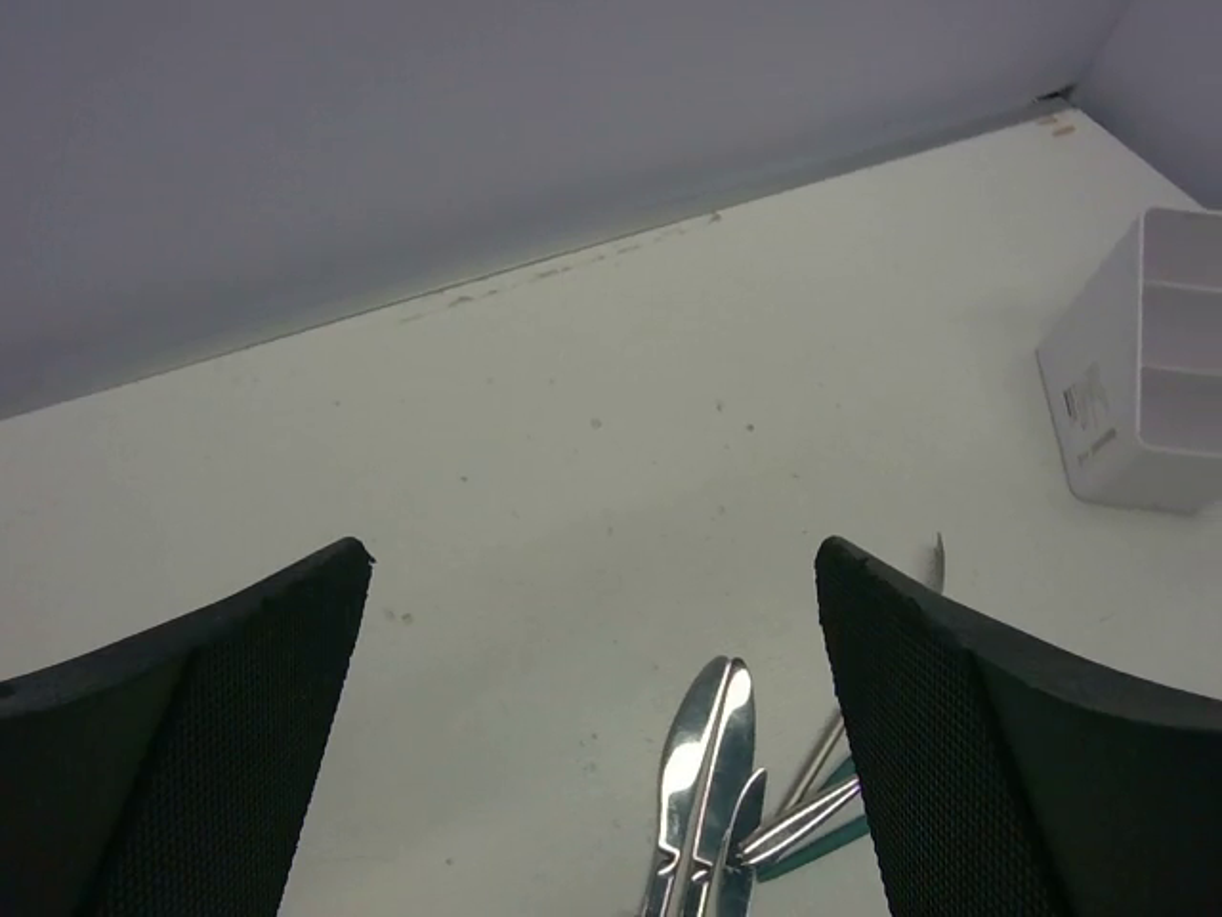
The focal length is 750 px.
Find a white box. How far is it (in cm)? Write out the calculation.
Location: (1131, 362)
Edges: (1129, 232), (1129, 505)
Size in the image = 505 − 232 = 273 px
True size ≈ 18.2 cm
Depth = focal length × true size / size in the image = 750 × 18.2 / 273 = 50.0 cm
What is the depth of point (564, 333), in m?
0.56
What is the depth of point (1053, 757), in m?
0.07
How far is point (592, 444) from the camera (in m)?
0.51
